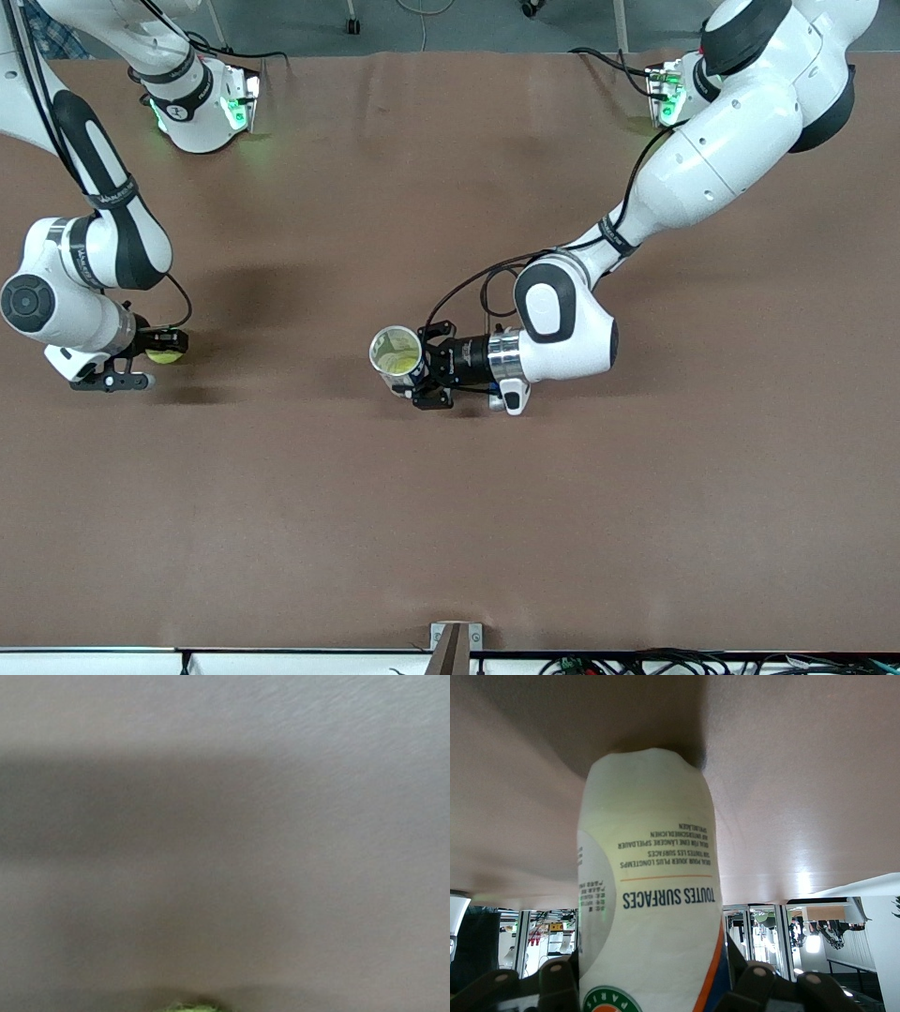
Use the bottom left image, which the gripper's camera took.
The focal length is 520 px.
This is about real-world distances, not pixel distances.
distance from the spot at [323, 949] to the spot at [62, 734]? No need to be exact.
10 centimeters
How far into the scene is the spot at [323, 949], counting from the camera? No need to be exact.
16 centimeters
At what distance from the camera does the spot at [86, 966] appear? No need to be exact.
16 centimeters
